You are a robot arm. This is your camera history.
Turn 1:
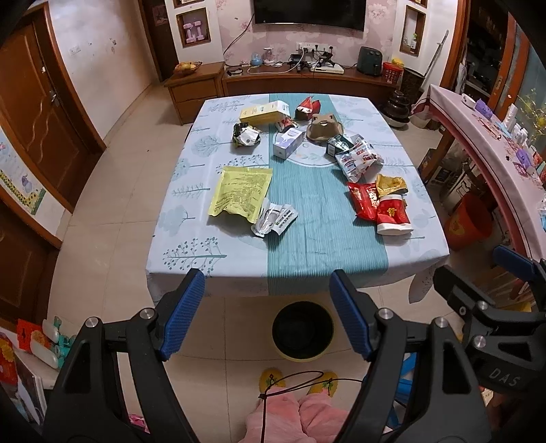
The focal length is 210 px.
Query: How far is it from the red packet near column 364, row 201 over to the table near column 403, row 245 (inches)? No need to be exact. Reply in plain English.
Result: My estimate is 5in.
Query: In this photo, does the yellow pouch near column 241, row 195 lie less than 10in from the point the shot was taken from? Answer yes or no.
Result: no
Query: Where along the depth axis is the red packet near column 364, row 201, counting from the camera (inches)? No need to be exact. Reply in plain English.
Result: It's roughly 17in from the lens.
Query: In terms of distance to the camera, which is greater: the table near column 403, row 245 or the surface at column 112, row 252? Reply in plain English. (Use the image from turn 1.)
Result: It would be the surface at column 112, row 252.
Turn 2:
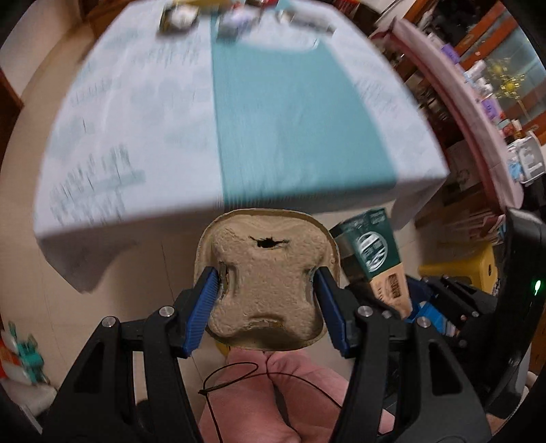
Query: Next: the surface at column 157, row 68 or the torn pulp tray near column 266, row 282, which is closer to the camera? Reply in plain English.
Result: Closer: the torn pulp tray near column 266, row 282
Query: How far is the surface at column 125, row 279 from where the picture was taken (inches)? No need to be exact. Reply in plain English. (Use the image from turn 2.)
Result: I'd say 29in.
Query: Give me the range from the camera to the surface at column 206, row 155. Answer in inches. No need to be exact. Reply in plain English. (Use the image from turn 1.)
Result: The surface at column 206, row 155 sits about 22in away.
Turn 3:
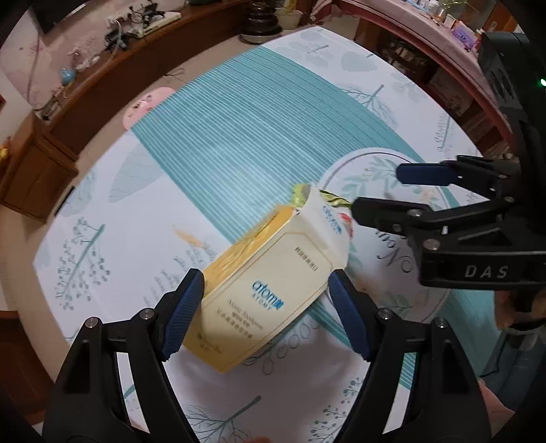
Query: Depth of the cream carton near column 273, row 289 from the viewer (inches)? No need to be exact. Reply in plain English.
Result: Estimated at 5in.
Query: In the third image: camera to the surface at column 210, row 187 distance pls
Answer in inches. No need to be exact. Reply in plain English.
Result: Looks like 8in.
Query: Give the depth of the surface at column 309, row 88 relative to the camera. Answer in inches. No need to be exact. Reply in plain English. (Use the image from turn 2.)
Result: About 10in.
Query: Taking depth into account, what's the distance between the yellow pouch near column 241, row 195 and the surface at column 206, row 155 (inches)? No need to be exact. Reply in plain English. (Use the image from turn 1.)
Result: Close to 9in.
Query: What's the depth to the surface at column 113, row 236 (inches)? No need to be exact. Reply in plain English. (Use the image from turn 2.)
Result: Maybe 7in.
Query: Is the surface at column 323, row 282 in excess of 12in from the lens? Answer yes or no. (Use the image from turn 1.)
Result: yes
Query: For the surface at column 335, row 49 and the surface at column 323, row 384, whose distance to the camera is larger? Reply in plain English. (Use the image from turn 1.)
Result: That would be the surface at column 335, row 49.
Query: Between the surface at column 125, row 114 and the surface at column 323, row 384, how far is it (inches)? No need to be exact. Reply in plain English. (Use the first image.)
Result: 149in
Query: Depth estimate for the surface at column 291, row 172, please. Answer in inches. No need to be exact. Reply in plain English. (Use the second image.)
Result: It's roughly 8in from the lens.
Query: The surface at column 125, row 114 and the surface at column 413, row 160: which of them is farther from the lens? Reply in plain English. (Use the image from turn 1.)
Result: The surface at column 125, row 114 lies farther out.
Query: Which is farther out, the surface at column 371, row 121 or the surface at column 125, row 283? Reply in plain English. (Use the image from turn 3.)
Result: It would be the surface at column 371, row 121.
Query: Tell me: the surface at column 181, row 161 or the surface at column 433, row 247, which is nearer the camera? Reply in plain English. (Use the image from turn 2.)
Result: The surface at column 181, row 161 is closer.
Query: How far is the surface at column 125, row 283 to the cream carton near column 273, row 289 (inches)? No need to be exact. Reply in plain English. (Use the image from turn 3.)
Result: Approximately 6in.
